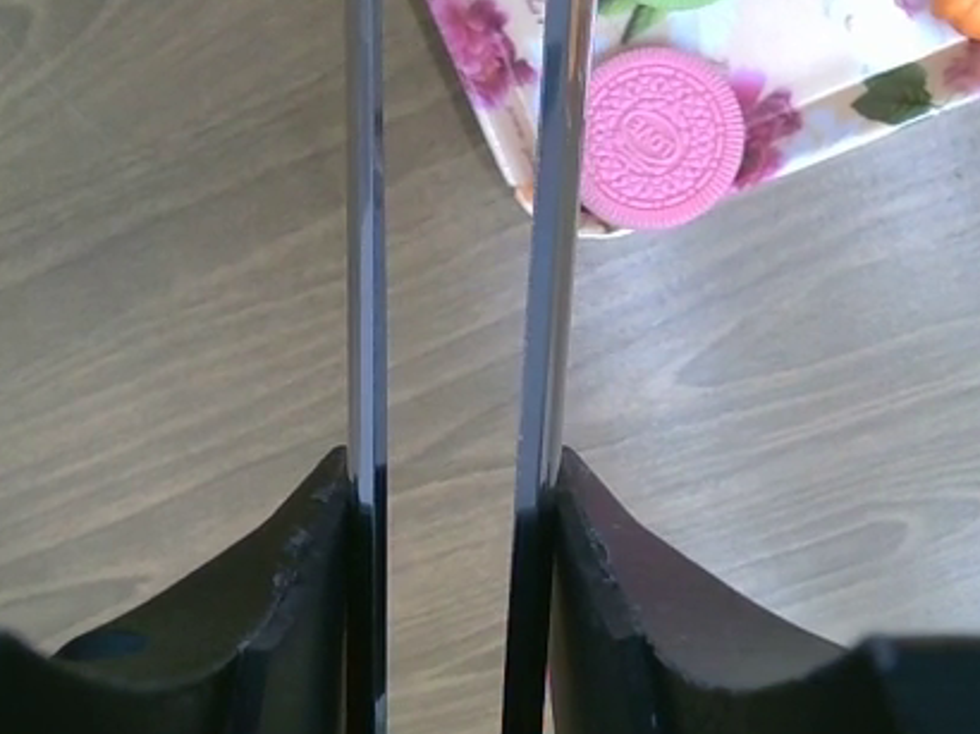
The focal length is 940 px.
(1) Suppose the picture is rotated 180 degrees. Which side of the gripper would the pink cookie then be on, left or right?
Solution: left
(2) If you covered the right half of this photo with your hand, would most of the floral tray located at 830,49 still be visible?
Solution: no
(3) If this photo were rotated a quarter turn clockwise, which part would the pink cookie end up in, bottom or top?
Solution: bottom
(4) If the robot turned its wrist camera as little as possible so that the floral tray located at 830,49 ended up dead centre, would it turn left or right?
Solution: right
